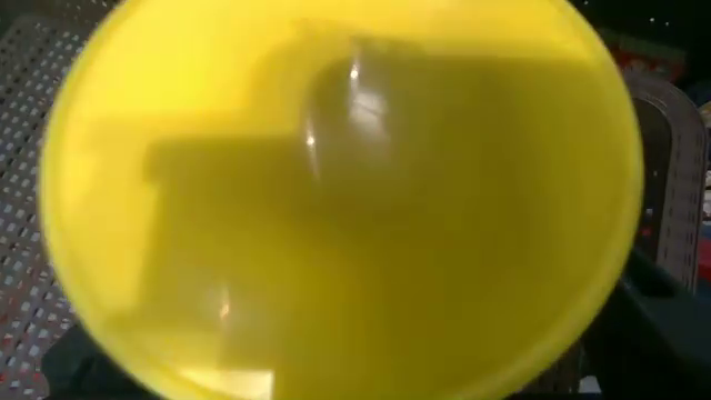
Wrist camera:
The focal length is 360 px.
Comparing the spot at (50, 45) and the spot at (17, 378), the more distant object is the spot at (50, 45).
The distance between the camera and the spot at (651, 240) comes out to 17.0 cm.
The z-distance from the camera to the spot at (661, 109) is 18.4 cm.
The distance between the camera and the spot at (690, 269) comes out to 16.1 cm.
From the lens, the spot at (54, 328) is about 23.3 cm away.
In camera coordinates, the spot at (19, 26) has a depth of 28.6 cm.
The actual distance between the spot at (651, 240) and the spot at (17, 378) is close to 36.4 cm.
